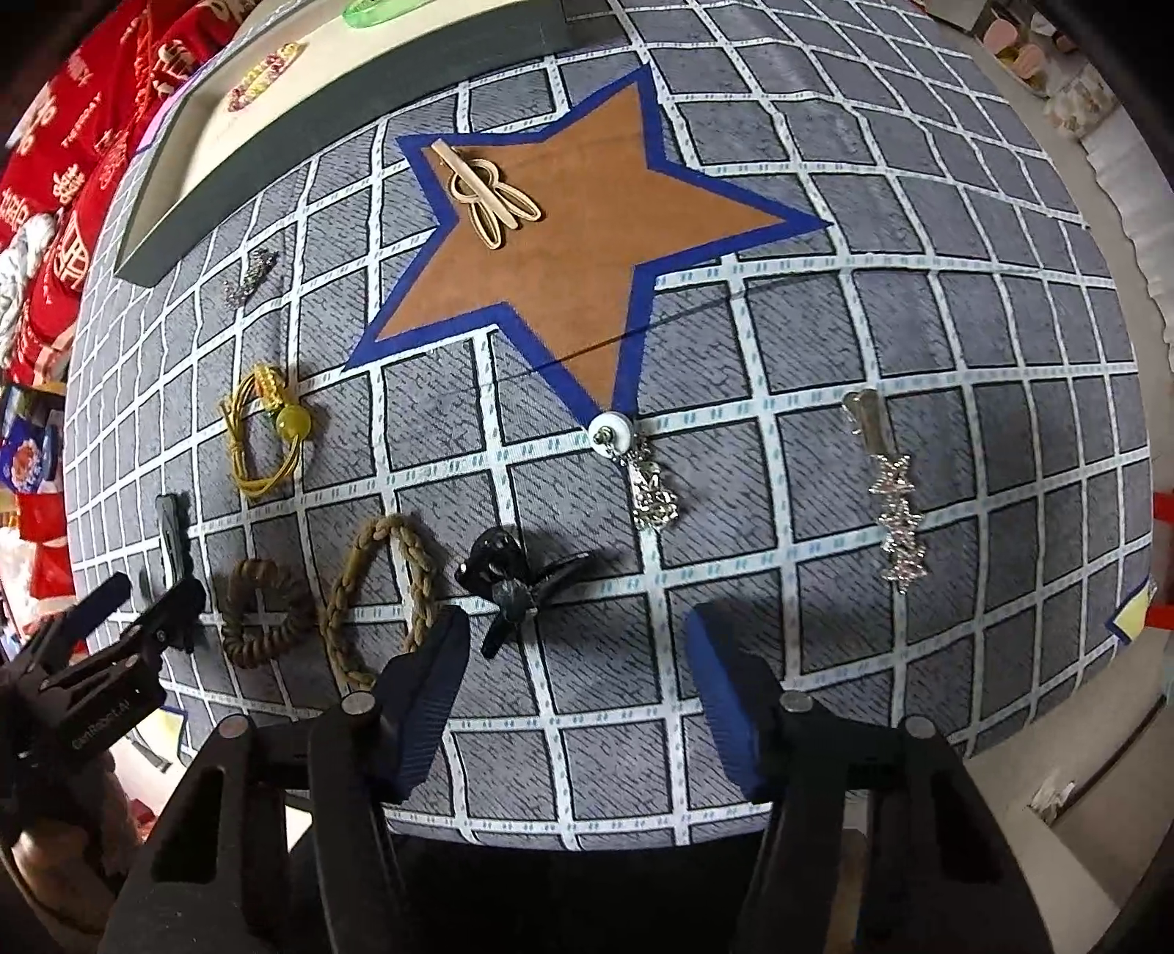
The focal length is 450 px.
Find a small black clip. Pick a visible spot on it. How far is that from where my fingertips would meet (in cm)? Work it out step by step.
Where the fingertips would meet: pixel (579, 625), depth ≈ 12.9 cm
Small black clip: pixel (495, 571), depth ≈ 12.2 cm
Ahead = object depth - fingertip depth = 12.2 - 12.9 = -0.7 cm
Right of the fingertips ≈ -2.3 cm
Down from the fingertips ≈ -1.7 cm
Straight-line distance = √(ahead² + right² + down²) = √((-0.7)² + (-2.3)² + (-1.7)²) = 2.9 cm
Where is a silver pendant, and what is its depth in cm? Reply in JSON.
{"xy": [899, 518], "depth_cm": 11.2}
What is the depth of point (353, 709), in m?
0.071
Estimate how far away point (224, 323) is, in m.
0.152
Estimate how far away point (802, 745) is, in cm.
6.2
